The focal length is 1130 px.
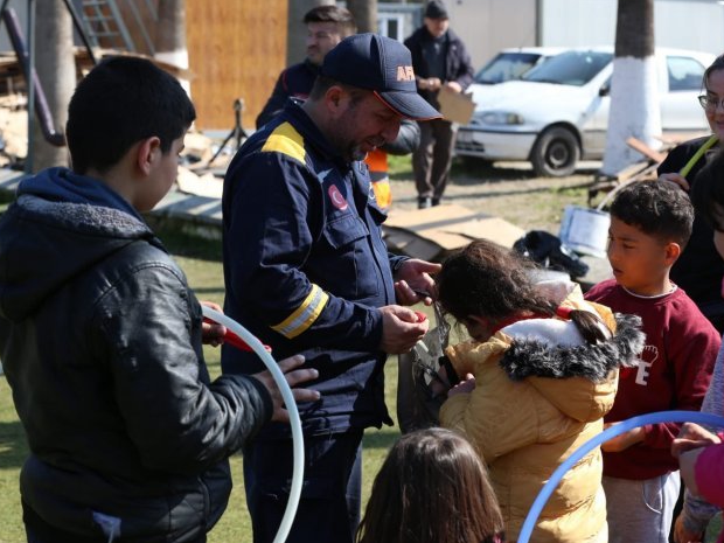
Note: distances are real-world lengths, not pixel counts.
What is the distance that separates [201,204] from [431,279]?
767 cm

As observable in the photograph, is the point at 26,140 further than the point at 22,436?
Yes

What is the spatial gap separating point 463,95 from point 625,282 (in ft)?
26.4

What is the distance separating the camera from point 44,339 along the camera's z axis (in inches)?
97.1

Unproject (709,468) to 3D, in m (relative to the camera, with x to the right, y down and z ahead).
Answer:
(0.74, 0.42, 2.40)

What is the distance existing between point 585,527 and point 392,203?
10.5 metres

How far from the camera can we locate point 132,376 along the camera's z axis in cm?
236

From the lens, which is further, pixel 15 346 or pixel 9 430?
pixel 9 430

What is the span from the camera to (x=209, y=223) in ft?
36.0

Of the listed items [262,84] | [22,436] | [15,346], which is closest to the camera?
[15,346]

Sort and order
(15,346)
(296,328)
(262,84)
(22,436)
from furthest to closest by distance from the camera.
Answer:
1. (262,84)
2. (22,436)
3. (296,328)
4. (15,346)

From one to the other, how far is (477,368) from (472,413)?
5.3 inches

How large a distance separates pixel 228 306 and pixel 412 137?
424 centimetres

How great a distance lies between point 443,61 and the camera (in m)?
12.4

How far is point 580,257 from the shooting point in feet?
29.2

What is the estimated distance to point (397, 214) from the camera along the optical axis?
10120 mm

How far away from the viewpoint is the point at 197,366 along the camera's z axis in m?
2.49

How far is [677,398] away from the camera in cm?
377

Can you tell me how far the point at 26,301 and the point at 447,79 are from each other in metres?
10.4

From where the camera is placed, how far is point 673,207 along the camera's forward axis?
3.79 m

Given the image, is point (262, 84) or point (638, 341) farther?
point (262, 84)

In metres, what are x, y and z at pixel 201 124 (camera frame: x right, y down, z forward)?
(-3.12, -2.86, 21.92)

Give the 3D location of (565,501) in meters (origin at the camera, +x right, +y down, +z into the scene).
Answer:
(0.60, 0.68, 3.33)
